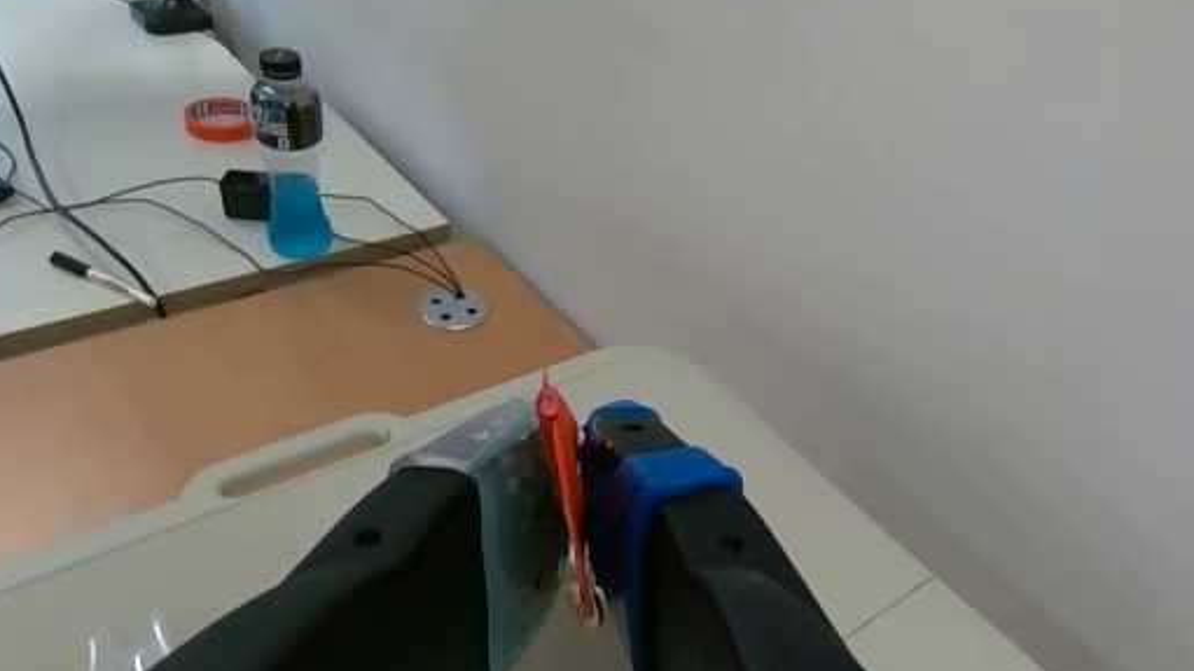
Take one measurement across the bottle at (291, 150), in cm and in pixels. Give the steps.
Real size ≈ 22.2 cm
Edges: (280, 51), (303, 257)
Size in pixels = √((303 − 280)² + (257 − 51)²) = 207 px
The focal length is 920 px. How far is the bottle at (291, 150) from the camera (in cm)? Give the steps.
Depth = focal length × real size ÷ size in pixels = 920 × 22.2 ÷ 207 = 98.7 cm
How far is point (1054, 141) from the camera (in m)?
0.536
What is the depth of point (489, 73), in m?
0.970
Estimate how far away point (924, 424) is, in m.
0.684
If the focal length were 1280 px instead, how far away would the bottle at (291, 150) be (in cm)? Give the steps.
Depth = focal length × real size ÷ size in pixels = 1280 × 22.2 ÷ 207 = 137.3 cm
